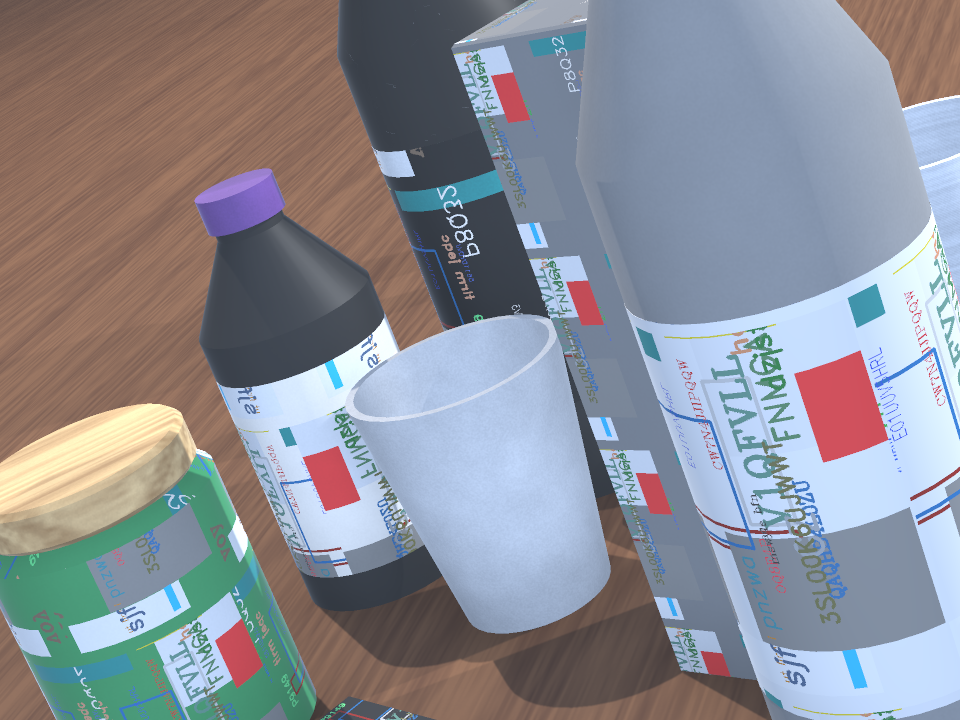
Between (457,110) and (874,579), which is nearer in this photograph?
(874,579)

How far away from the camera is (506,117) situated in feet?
1.756

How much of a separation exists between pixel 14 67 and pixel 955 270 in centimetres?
217.4

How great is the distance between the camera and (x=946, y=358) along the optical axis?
1.478ft

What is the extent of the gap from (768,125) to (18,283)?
109.1 centimetres

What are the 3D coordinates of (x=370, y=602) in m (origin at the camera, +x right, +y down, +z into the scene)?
(-0.041, 0.090, 0.722)

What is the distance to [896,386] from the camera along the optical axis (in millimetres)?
442

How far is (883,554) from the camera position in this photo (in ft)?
1.487

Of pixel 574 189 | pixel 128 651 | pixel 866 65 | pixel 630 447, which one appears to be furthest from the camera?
pixel 128 651

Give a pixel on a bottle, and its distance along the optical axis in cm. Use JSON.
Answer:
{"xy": [296, 389], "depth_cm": 69.2}

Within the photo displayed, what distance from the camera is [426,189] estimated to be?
27.76 inches

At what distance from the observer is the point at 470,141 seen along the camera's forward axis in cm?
69.3

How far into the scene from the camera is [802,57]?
0.424 m

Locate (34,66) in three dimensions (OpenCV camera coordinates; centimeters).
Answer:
(-59.7, -39.3, 261.0)

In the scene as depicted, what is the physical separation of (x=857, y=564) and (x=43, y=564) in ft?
0.868

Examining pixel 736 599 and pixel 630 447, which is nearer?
pixel 736 599

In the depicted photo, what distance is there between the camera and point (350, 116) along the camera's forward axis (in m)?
1.565
